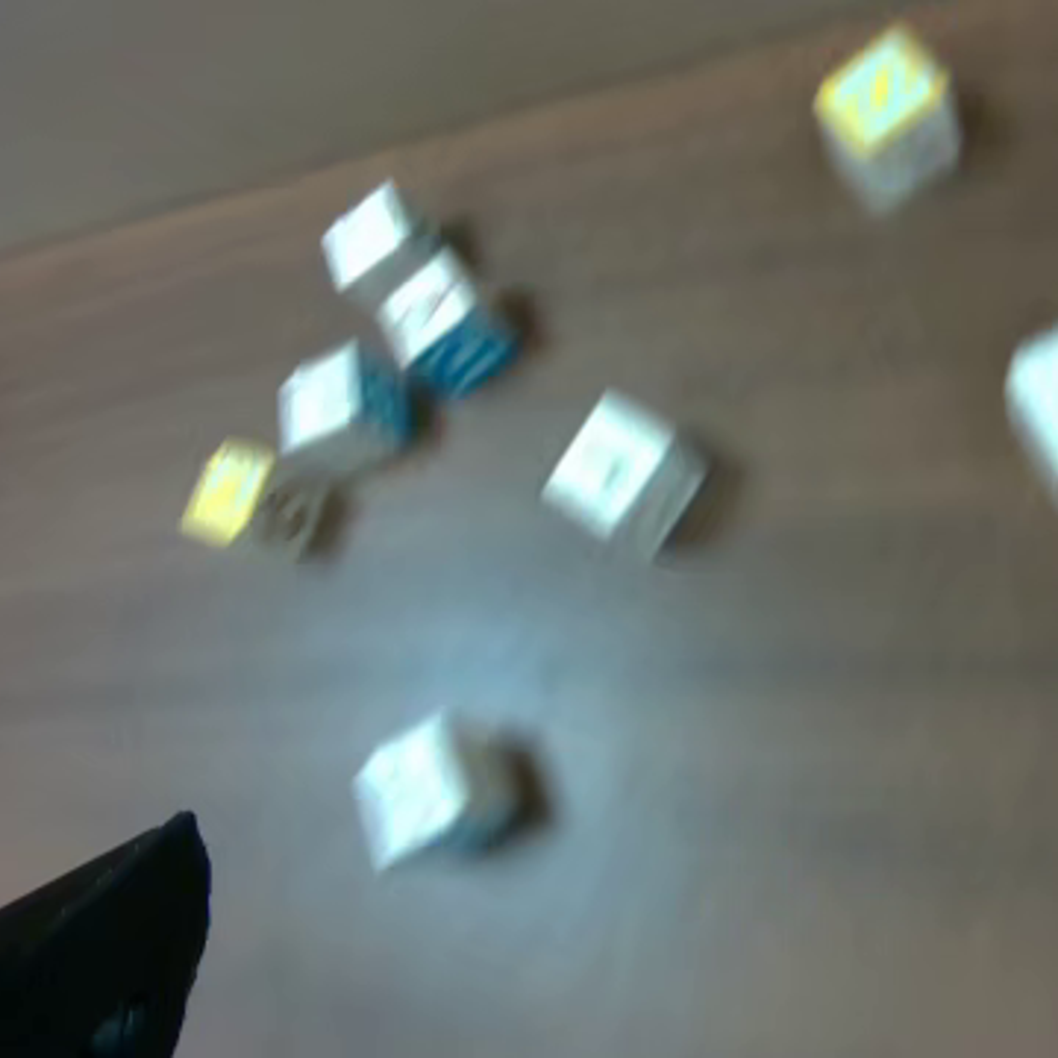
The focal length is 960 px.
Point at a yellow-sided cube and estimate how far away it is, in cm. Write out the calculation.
Pixel: (889, 107)
Endpoints: (847, 65), (937, 178)
Apparent span = √((937 - 847)² + (178 - 65)²) = 144 px
Physical span ≈ 4.4 cm
Depth = focal length · physical span / apparent span = 960 · 4.4 / 144 = 29.3 cm
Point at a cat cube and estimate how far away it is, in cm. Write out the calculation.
Pixel: (627, 480)
Endpoints: (573, 441), (680, 513)
Apparent span = √((680 - 573)² + (513 - 441)²) = 129 px
Physical span ≈ 3.9 cm
Depth = focal length · physical span / apparent span = 960 · 3.9 / 129 = 29.0 cm
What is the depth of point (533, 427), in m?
0.332
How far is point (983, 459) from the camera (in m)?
0.267
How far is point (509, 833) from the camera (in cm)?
29.1
